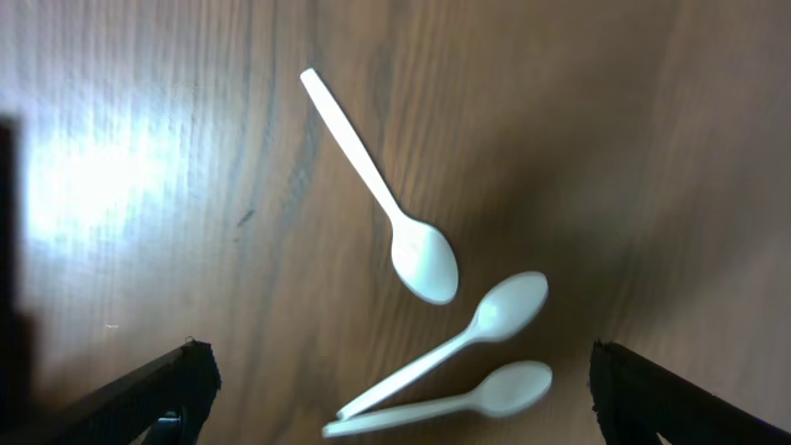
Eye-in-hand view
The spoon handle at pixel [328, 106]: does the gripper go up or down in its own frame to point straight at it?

Go up.

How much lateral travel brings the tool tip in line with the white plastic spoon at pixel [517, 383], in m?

0.087 m right, approximately.

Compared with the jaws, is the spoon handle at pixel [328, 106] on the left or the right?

Going by the photo, left.

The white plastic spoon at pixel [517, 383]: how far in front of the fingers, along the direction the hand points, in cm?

Roughly 14.0 cm ahead of the tips.

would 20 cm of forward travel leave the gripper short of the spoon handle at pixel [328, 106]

no

